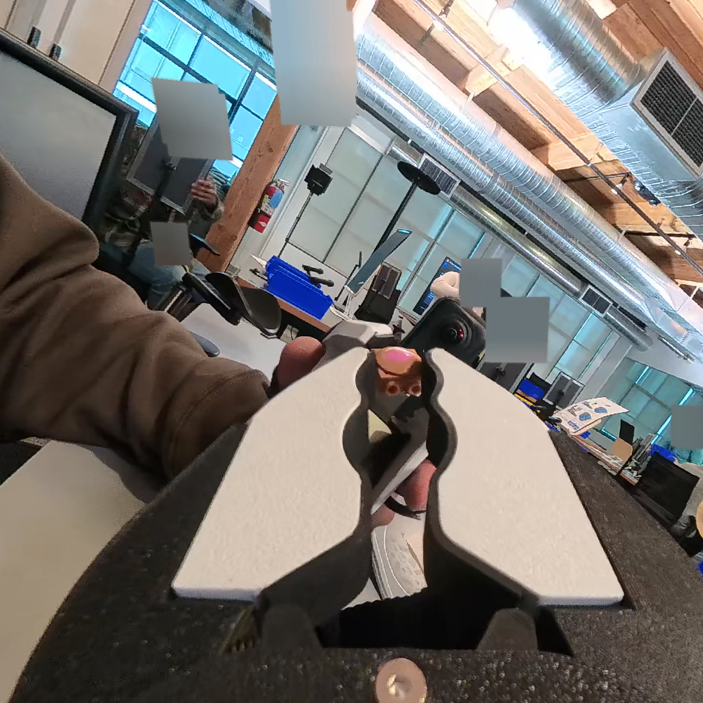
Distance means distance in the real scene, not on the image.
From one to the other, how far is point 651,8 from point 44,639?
13.286ft

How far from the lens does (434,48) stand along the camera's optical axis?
460.0cm

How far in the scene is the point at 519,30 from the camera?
8.075 feet

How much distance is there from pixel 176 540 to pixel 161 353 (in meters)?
0.279

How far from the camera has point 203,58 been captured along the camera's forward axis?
541.2cm

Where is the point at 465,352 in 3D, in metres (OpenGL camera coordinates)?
(0.077, -0.003, -0.280)

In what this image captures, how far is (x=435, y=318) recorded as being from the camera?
0.286 meters

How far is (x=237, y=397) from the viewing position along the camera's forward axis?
0.306 meters

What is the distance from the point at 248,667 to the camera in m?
0.050

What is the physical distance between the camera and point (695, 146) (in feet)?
8.087

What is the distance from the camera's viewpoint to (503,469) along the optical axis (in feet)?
0.264

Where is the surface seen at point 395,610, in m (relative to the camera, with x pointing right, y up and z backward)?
(0.025, -0.142, -0.225)

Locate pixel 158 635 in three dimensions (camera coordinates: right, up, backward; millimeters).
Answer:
(-25, -38, -58)

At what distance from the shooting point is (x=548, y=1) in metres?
2.296
